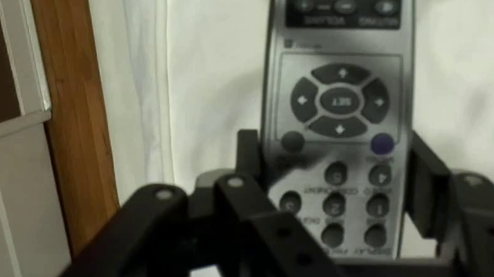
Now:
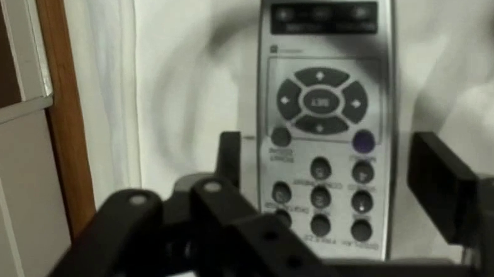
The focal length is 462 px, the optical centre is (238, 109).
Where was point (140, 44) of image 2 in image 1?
[179, 25]
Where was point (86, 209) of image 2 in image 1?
[85, 222]
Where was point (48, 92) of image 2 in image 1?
[46, 106]
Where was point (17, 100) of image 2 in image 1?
[17, 114]
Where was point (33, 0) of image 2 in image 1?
[32, 16]
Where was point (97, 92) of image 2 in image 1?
[125, 82]
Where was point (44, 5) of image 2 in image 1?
[43, 21]
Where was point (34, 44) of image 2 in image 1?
[33, 59]
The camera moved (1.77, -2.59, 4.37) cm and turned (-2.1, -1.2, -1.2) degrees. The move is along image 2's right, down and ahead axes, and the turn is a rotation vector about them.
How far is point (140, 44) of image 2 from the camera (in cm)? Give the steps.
Same point in image 1: (179, 25)
Lens distortion: small
Without the rotation = (179, 25) rotated by (2.1, 1.2, 1.2) degrees = (190, 6)
Parallax in x = 190 - 140 = 50 px
Pixels from centre = 190 - 238 = -48 px
Depth = (focal length * move right - pixels from centre * move ahead) / parallax = (462 * 1.77 - (-48) * 4.37) / 50 = (817.74 - (-209.76)) / 50 = 1027.5 / 50 = 20.6 cm
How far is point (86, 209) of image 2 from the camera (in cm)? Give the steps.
Same point in image 1: (85, 222)
Lens distortion: small
Without the rotation = (85, 222) rotated by (2.1, 1.2, 1.2) degrees = (95, 200)
Parallax in x = 95 - 86 = 9 px, too small to triangulate
Estimated depth: about 184.2 cm
